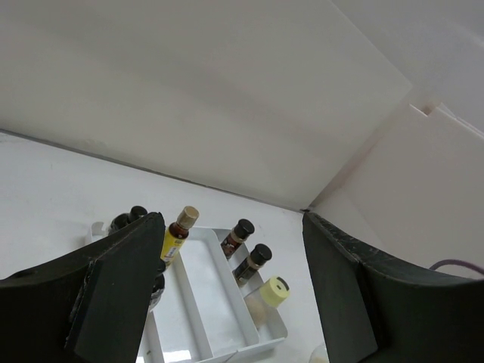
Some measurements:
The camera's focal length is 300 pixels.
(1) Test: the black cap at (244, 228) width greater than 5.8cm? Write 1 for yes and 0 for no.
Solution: 0
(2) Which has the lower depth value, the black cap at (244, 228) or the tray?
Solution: tray
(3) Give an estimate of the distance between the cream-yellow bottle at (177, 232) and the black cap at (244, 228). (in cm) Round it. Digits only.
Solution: 17
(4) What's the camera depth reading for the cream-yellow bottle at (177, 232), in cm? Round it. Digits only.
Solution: 50
